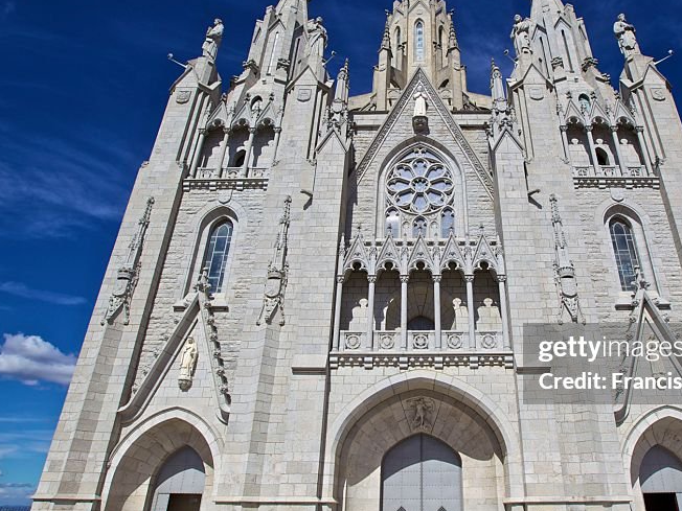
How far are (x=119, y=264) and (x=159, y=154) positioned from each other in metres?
5.18

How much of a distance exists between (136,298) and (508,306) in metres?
12.7

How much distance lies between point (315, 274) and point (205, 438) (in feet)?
19.5

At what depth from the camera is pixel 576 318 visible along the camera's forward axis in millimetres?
14060

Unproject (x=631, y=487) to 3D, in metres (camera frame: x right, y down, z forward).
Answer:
(8.76, 7.04, 13.21)

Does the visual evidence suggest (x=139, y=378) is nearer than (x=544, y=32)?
Yes

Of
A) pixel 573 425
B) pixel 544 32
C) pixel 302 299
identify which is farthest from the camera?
pixel 544 32

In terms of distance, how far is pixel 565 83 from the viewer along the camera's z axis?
71.7 ft

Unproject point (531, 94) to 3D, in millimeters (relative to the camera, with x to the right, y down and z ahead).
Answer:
(8379, -7099, 19516)

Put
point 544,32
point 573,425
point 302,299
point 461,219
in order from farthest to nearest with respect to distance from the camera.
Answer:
1. point 544,32
2. point 461,219
3. point 302,299
4. point 573,425

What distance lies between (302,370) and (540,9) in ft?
80.1

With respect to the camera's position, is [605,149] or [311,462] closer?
[311,462]

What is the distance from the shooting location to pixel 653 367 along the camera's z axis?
14.1m

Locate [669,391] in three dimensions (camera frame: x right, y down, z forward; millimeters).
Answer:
(10493, 4364, 13704)

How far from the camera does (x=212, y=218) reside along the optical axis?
1969 cm

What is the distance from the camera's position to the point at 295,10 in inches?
1072

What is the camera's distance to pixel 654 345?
14.4 meters

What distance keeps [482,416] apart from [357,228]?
8.41m

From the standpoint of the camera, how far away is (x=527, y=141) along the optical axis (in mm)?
18814

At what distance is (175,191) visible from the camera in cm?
1964

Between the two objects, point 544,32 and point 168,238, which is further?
point 544,32

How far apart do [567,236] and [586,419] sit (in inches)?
249

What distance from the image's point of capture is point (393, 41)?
33.0m
